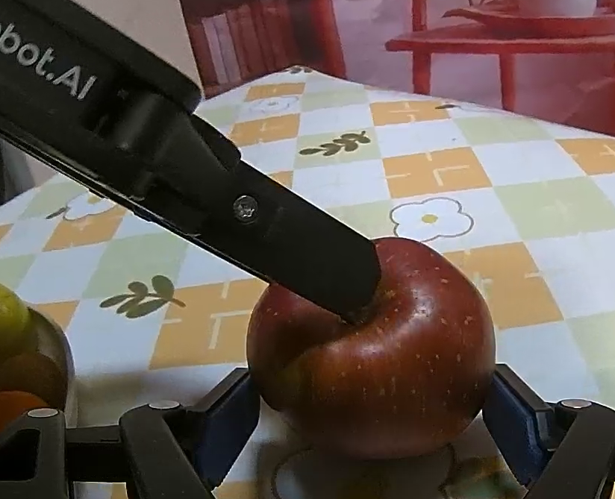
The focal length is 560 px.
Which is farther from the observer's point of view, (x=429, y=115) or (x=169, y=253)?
(x=429, y=115)

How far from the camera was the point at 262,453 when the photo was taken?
0.564 feet

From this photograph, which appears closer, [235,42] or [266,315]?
[266,315]

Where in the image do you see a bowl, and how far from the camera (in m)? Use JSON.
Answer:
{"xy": [54, 346], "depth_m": 0.202}

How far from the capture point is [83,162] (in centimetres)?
7.3

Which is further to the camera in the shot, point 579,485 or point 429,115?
point 429,115

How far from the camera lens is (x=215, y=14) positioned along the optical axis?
71.7 cm

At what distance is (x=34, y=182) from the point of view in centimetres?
123.8

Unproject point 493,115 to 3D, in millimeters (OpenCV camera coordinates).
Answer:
(131, -96, 372)

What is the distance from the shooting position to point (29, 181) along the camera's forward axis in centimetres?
123.3

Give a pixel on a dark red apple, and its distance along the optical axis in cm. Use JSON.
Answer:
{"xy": [382, 383], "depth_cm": 11.6}

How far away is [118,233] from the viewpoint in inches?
12.80

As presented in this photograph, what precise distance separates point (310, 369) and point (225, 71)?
71.0 cm

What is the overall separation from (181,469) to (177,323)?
0.169 meters

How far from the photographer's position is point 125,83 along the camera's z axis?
2.92 inches

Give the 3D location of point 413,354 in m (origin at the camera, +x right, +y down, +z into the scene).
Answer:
(0.022, 0.023, 0.116)

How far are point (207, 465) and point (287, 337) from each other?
1.41 inches

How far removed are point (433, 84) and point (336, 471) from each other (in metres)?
0.694

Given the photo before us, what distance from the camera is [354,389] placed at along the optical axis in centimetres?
11.7
